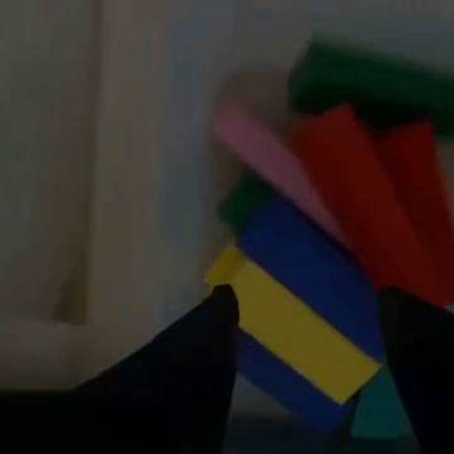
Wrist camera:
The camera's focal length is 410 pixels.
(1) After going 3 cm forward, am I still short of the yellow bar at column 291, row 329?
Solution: Yes
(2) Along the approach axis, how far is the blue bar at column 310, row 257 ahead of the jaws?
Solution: Approximately 4.5 cm
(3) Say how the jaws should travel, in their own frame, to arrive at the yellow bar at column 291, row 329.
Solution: 0.4 cm left; 3.7 cm down; 4.3 cm forward
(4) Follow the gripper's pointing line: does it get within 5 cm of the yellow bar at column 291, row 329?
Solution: Yes
